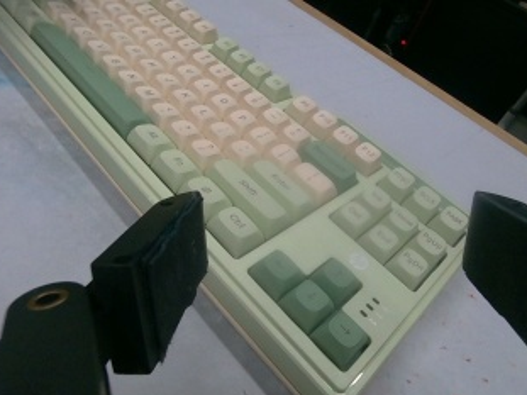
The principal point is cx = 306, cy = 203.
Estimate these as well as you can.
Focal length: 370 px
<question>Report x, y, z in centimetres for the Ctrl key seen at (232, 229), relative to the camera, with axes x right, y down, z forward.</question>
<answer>(-3.3, 1.2, 16.5)</answer>
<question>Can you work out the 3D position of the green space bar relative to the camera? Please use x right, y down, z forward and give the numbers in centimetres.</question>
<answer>(-10.4, -5.3, 20.1)</answer>
